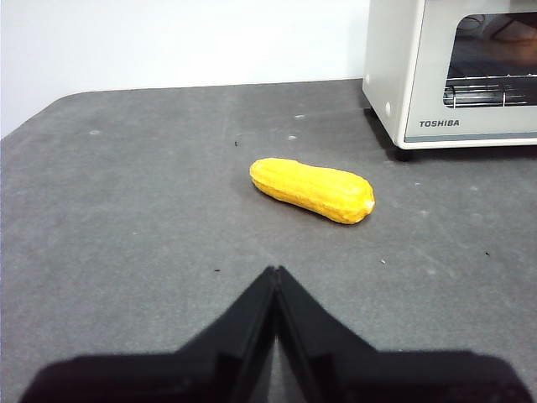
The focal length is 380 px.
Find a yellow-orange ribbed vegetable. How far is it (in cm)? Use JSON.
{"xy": [312, 191], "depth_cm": 34.3}
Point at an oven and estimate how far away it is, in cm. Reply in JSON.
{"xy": [453, 72], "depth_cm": 37.5}
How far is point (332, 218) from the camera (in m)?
0.345
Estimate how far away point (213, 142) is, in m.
0.524
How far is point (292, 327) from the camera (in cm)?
8.9
